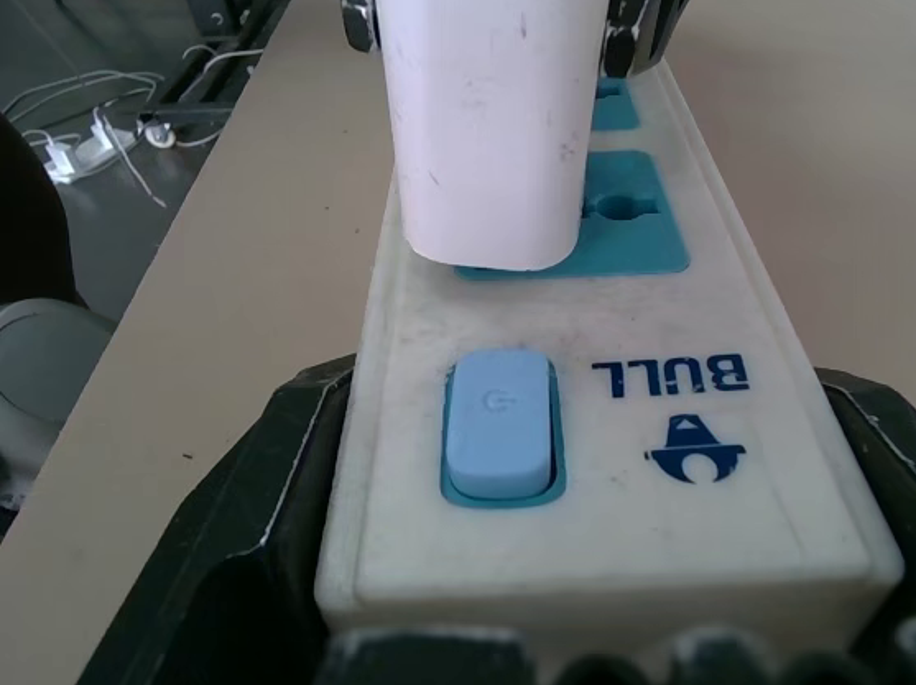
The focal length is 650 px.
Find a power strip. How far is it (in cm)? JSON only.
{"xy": [658, 475], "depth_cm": 6.8}
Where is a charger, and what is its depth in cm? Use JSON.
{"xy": [494, 81], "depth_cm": 6.6}
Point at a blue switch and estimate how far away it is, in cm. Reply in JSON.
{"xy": [499, 419], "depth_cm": 6.7}
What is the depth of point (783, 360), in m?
0.08
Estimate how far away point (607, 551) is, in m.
0.06
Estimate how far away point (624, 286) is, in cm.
8.6
